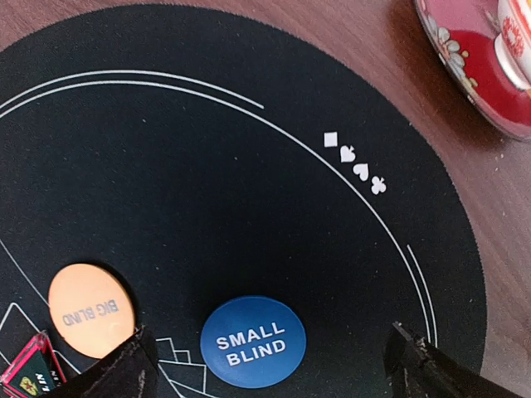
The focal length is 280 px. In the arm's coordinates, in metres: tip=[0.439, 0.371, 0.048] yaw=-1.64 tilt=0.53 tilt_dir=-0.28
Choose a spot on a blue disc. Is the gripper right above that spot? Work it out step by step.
Blue disc: at (253, 337)
Where the gripper would land: (266, 324)
Error right in the picture ≈ -0.007 m
Error up in the picture ≈ -0.006 m
Picture right, in the arm's axes = (cos(yaw), sin(yaw)) = (cos(-1.64), sin(-1.64)) = (-0.069, -0.998)
Picture up, in the arm's axes = (-sin(yaw), cos(yaw)) = (0.998, -0.069)
Move = error right * picture right + error up * picture up = -0.007 * (-0.069, -0.998) + (-0.006) * (0.998, -0.069) = (-0.006, 0.007) m
Target = tip + move = (0.439, 0.371) + (-0.006, 0.007) = (0.433, 0.378) m
Length of the move = sqrt((-0.006)^2 + 0.007^2) = 0.009 m
Lined up (within 0.02 m)? 0.009 < 0.02, so yes
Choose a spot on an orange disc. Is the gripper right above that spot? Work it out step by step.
Orange disc: at (91, 306)
Where the gripper would land: (266, 324)
Error right in the picture ≈ -0.084 m
Error up in the picture ≈ 0.005 m
Picture right, in the arm's axes = (cos(yaw), sin(yaw)) = (cos(-1.64), sin(-1.64)) = (-0.069, -0.998)
Picture up, in the arm's axes = (-sin(yaw), cos(yaw)) = (0.998, -0.069)
Move = error right * picture right + error up * picture up = -0.084 * (-0.069, -0.998) + 0.005 * (0.998, -0.069) = (0.011, 0.083) m
Target = tip + move = (0.439, 0.371) + (0.011, 0.083) = (0.450, 0.454) m
Length of the move = sqrt(0.011^2 + 0.083^2) = 0.084 m
Lined up (within 0.02 m)? 0.084 >= 0.02, so no
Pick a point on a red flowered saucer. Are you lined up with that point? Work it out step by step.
Red flowered saucer: at (461, 28)
Where the gripper would land: (266, 324)
Error right in the picture ≈ 0.142 m
Error up in the picture ≈ 0.178 m
Picture right, in the arm's axes = (cos(yaw), sin(yaw)) = (cos(-1.64), sin(-1.64)) = (-0.069, -0.998)
Picture up, in the arm's axes = (-sin(yaw), cos(yaw)) = (0.998, -0.069)
Move = error right * picture right + error up * picture up = 0.142 * (-0.069, -0.998) + 0.178 * (0.998, -0.069) = (0.168, -0.154) m
Target = tip + move = (0.439, 0.371) + (0.168, -0.154) = (0.607, 0.217) m
Length of the move = sqrt(0.168^2 + (-0.154)^2) = 0.228 m
Lined up (within 0.02 m)? 0.228 >= 0.02, so no
